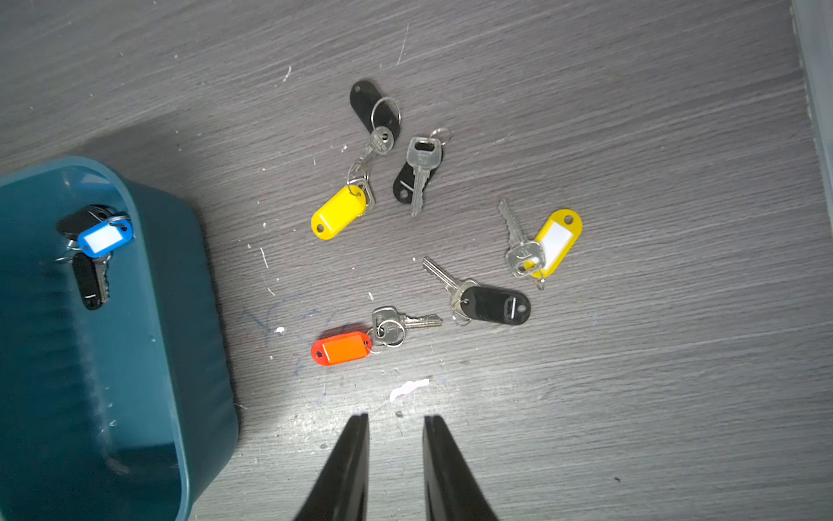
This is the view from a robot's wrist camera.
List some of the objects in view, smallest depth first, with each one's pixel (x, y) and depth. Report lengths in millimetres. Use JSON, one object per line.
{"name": "key with orange tag", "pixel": [560, 232], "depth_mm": 202}
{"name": "key with yellow tag", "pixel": [524, 256], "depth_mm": 207}
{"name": "key with black tag", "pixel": [424, 155], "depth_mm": 212}
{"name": "key with black tag", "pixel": [470, 300], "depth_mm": 213}
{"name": "key with black tag", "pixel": [403, 185], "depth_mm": 218}
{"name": "key with yellow tag", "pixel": [355, 199], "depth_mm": 219}
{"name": "key with black tag", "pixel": [381, 142], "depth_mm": 221}
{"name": "key with orange tag", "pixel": [351, 346], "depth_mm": 225}
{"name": "key with blue tag", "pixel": [98, 241], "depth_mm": 240}
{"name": "key with black tag", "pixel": [89, 272], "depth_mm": 251}

